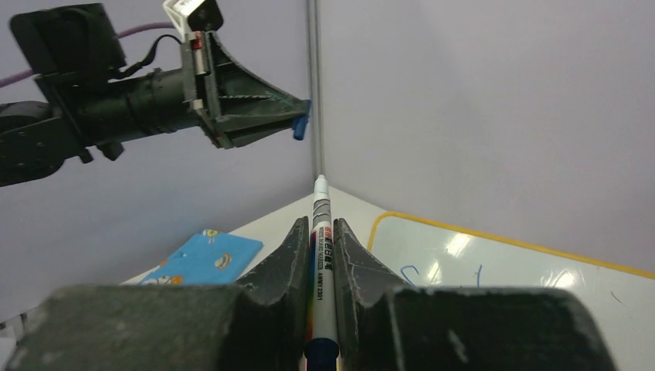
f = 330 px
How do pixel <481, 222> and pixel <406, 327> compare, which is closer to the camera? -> pixel <406, 327>
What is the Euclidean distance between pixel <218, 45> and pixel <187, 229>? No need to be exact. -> 24 inches
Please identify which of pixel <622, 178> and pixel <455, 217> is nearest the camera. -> pixel <622, 178>
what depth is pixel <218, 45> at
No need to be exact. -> 12 inches
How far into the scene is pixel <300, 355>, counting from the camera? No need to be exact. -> 4 inches
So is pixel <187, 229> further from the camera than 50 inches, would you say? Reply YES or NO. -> NO
